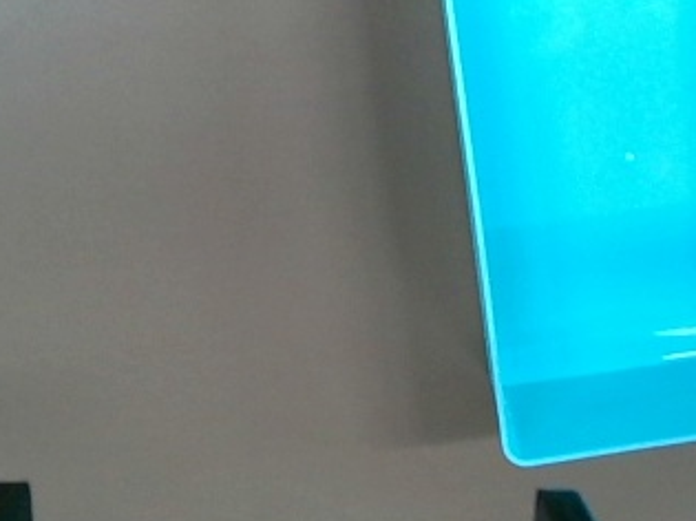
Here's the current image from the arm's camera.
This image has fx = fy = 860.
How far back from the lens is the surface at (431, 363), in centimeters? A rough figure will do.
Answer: around 62 centimeters
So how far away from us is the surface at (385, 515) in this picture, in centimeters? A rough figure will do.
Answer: around 64 centimeters
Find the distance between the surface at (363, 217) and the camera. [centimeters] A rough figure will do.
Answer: around 59 centimeters
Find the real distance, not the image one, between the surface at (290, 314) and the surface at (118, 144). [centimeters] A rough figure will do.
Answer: around 17 centimeters
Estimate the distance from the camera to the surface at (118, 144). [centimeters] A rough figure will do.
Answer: around 58 centimeters
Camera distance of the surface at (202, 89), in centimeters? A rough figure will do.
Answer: around 57 centimeters
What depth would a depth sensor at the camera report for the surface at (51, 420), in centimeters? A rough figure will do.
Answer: around 63 centimeters
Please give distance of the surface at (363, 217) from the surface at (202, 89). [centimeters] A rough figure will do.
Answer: around 14 centimeters
